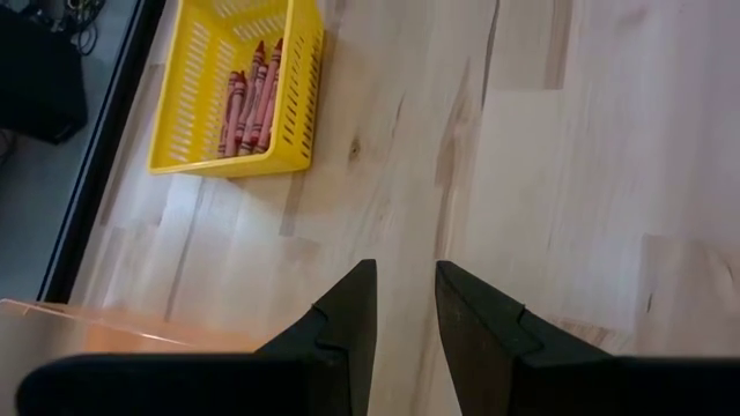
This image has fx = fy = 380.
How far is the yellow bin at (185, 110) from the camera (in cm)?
28.6
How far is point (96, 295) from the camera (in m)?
0.343
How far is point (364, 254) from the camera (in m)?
0.242
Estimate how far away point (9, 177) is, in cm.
221.4
